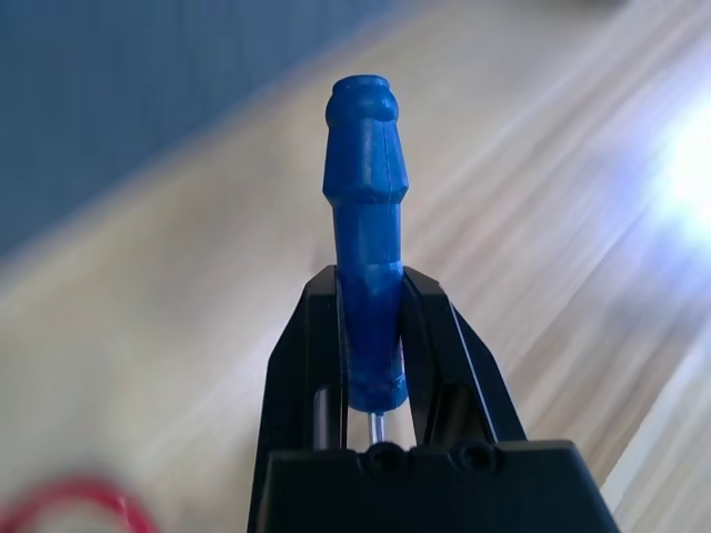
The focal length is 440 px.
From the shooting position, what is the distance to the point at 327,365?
8.8cm

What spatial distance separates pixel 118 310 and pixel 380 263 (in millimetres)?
138

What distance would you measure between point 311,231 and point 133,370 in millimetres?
103

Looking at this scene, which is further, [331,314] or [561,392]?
[561,392]

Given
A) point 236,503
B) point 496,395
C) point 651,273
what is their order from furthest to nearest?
point 651,273
point 236,503
point 496,395

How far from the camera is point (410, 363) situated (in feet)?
0.366

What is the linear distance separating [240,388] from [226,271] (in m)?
0.055

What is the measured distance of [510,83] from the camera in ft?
0.884

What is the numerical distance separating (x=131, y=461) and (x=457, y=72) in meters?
0.270

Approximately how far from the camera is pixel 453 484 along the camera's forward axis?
0.190 feet

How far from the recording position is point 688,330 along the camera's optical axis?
225 mm

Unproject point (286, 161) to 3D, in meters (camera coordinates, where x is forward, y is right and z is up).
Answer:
(0.231, -0.035, 0.059)

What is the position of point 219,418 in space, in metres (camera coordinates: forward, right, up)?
(0.184, -0.056, -0.063)

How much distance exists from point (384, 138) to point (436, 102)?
160 mm

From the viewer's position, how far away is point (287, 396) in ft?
0.270

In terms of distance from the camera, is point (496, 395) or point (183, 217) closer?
point (496, 395)

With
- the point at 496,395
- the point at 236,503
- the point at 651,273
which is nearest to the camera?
the point at 496,395

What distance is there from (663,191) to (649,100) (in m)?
0.071

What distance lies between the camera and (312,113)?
0.795 ft

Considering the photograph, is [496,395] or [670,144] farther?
[670,144]

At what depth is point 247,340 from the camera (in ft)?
0.647

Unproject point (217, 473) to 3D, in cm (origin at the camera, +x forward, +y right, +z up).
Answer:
(17.6, -5.5, -8.3)

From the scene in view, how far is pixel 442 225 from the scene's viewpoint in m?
0.229
